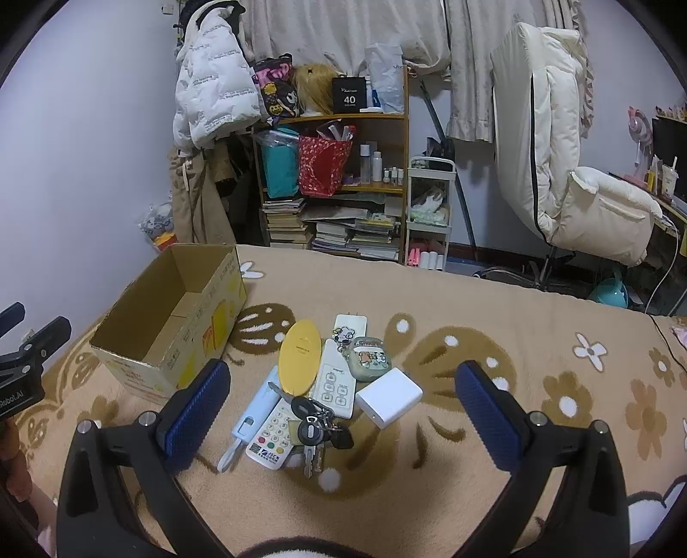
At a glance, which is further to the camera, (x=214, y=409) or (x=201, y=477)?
(x=201, y=477)

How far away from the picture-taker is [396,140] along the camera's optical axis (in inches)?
43.33

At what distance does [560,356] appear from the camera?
0.304 meters

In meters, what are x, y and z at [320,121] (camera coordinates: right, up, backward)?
(-0.092, 0.681, -0.950)

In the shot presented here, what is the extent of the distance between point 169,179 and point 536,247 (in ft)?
6.802

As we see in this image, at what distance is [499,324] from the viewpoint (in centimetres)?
37.9

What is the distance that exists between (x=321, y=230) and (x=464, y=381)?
46.62 inches

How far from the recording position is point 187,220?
1095 mm

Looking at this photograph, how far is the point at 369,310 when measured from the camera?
0.427 metres

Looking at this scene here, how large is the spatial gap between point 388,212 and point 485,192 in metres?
0.529

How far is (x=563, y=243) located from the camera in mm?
564

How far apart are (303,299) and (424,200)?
83.0 cm

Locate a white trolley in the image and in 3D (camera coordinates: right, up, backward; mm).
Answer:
[429,206], at (369, 333, -1044)

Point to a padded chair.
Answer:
[579, 180]

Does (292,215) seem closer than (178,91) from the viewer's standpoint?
No

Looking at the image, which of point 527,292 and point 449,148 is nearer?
point 527,292

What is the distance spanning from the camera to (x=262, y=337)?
0.382 meters

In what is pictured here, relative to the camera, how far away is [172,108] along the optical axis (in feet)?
3.323

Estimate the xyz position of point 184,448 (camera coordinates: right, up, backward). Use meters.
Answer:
(-0.050, -0.052, -0.061)

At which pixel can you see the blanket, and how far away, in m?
(515, 326), 0.372 m
